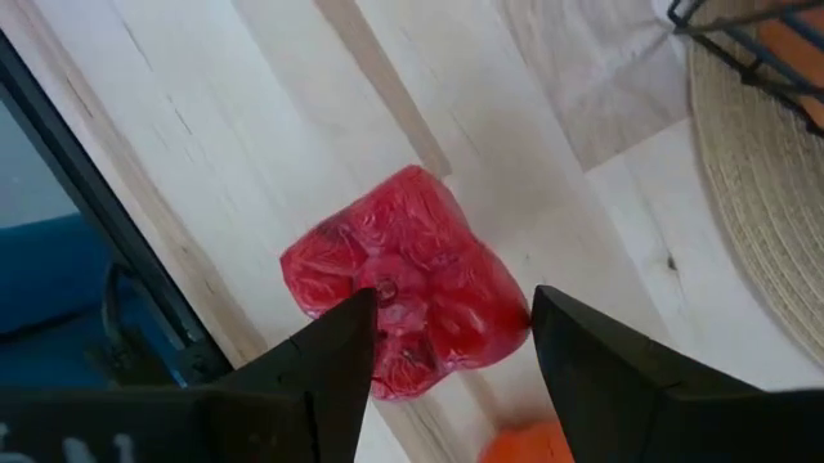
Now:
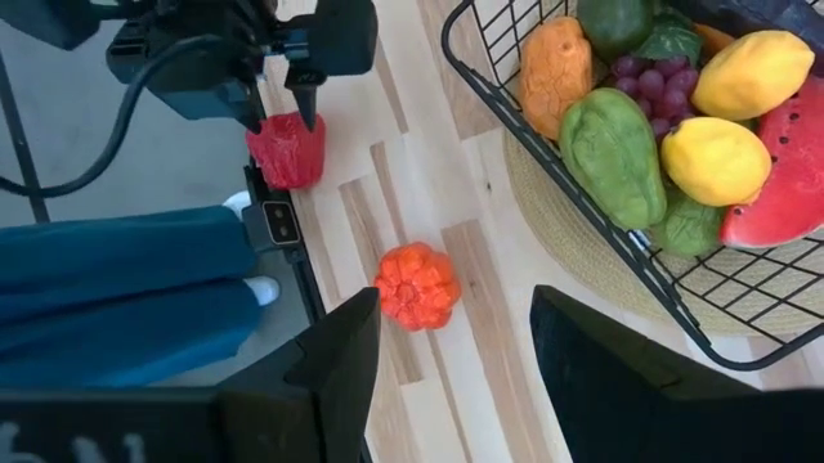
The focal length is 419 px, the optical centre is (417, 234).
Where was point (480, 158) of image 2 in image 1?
[643, 206]
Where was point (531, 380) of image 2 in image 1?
out of view
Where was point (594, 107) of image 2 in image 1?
out of view
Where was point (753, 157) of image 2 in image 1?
out of view
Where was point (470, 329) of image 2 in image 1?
out of view
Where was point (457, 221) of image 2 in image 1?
hidden
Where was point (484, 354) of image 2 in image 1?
out of view
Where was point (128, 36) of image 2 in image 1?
moved
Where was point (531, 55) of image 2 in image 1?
out of view
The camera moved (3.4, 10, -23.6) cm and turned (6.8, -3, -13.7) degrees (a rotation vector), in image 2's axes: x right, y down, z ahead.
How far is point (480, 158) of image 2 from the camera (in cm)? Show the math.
In image 1: (643, 206)
Lens distortion: small
Corrected for the turn = (643, 206) rotated by (-6.8, 3, 13.7) degrees = (668, 314)
Disparity in x = 668 - 480 = 188 px
Pixels from centre = 668 - 417 = 251 px
Depth = (focal length · move right - pixels from centre · move ahead) / disparity = (419 · 3.4 - 251 · (-23.6)) / 188 = (1424.6 - (-5923.6)) / 188 = 7348.2 / 188 = 39.1 cm
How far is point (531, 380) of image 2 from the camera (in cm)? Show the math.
In image 1: out of view, so can't triangulate
Depth ≈ 39.0 cm
